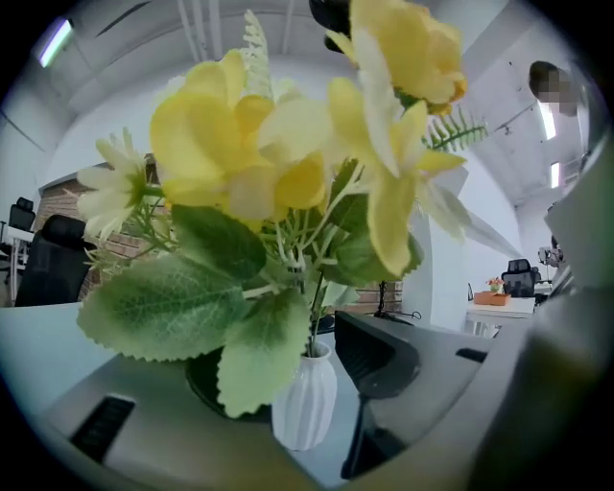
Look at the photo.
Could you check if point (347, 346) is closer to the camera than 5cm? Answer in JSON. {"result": false}
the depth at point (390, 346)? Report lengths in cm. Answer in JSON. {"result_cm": 4.6}
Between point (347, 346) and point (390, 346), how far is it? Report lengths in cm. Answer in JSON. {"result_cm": 3.7}
